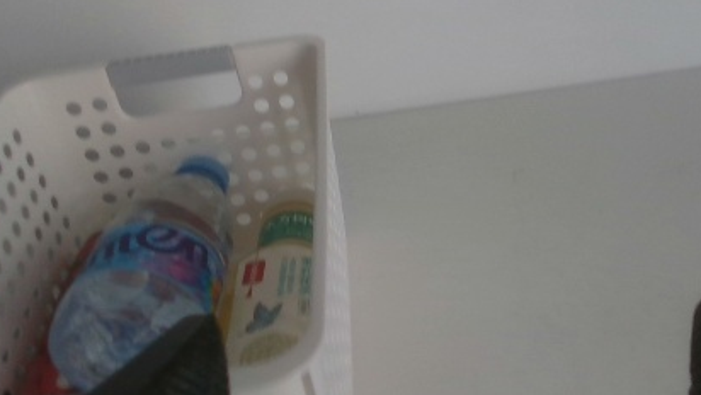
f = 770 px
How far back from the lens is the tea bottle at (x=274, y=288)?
About 38.4 cm from the camera.
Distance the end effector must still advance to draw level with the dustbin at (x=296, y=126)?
That'd be 35.8 cm.
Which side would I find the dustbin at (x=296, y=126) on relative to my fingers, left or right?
I'd say left.
